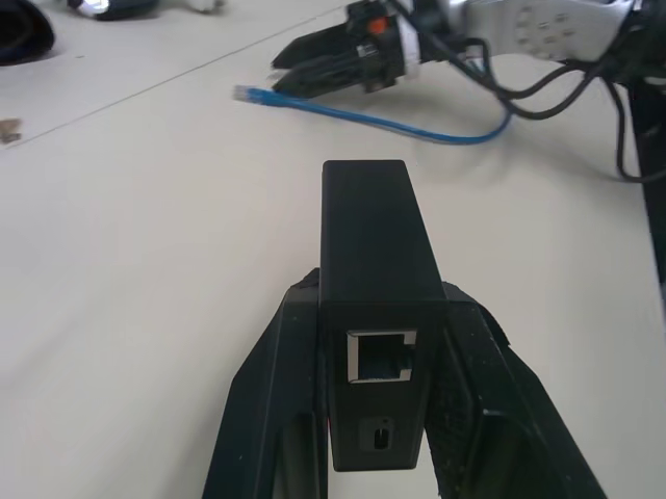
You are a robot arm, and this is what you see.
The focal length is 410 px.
Query: Could you tell me whether the small black box would fit into a gap 0.8 cm wide?
Result: no
Query: Need to know how long the small black box is before moving on.
Result: 7.2 cm
Query: What's the camera depth reading for the small black box?
Result: 6.9 cm
